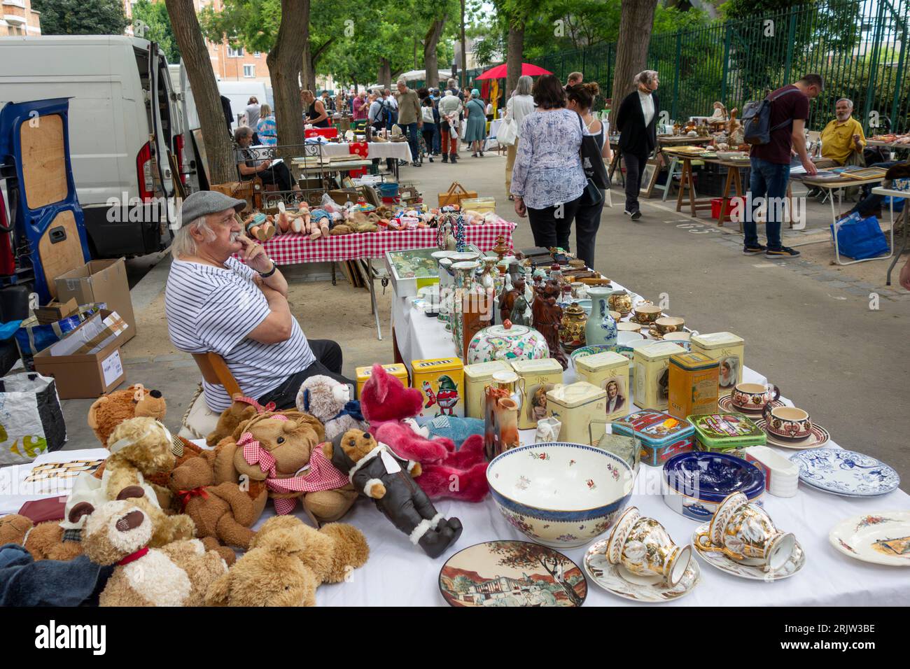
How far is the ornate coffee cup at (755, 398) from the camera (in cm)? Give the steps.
Opposite edges: (729, 395), (779, 397)
Actual span ≈ 16.3 cm
Span in the image = √((779 - 729)² + (397 - 395)²) = 50 px
Focal length ≈ 690 px
Distance = focal length · actual span / span in the image = 690 · 16.3 / 50 = 224.9 cm
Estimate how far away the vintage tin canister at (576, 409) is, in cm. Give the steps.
Opposite edges: (579, 381), (579, 443)
Actual span ≈ 18.2 cm
Span in the image = 443 - 381 = 62 px
Distance = focal length · actual span / span in the image = 690 · 18.2 / 62 = 202.5 cm
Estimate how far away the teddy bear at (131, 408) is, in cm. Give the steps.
Opposite edges: (90, 427), (162, 395)
Actual span ≈ 22.6 cm
Span in the image = √((162 - 90)² + (427 - 395)²) = 79 px
Distance = focal length · actual span / span in the image = 690 · 22.6 / 79 = 197.4 cm
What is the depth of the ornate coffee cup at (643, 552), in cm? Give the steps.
Opposite edges: (611, 530), (688, 566)
Actual span ≈ 18.6 cm
Span in the image = √((688 - 611)² + (566 - 530)²) = 85 px
Distance = focal length · actual span / span in the image = 690 · 18.6 / 85 = 151.0 cm
